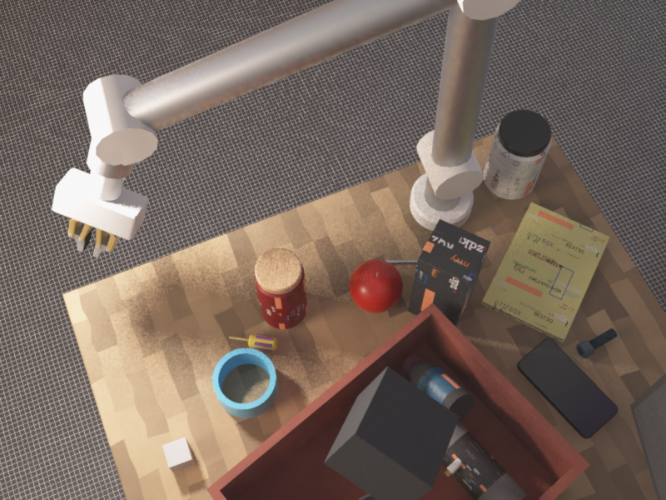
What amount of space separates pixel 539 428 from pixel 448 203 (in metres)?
0.386

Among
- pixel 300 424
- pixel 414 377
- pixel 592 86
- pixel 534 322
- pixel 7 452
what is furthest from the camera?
pixel 592 86

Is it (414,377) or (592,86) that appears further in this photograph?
(592,86)

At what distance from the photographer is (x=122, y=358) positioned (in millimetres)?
1324

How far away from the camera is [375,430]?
1051mm

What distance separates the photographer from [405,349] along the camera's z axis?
4.190 ft

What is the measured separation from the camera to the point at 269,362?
127.0 cm

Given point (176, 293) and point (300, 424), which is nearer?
point (300, 424)

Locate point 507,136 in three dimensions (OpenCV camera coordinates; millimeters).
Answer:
(266, -174, 1325)

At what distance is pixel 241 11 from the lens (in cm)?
273.4

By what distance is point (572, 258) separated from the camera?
1.381 m

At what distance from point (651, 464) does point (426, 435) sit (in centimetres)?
31.3

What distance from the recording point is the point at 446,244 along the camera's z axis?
119.2 cm

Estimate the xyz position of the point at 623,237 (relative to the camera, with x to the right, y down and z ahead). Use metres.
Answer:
(0.796, -0.033, 2.379)

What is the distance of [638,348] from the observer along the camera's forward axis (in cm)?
132.7

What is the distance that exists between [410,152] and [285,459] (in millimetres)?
1411

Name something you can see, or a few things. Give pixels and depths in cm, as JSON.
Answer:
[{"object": "phone", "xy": [567, 388], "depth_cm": 129.1}, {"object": "jar", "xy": [280, 288], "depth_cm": 120.9}]

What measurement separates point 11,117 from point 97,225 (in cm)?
158.4
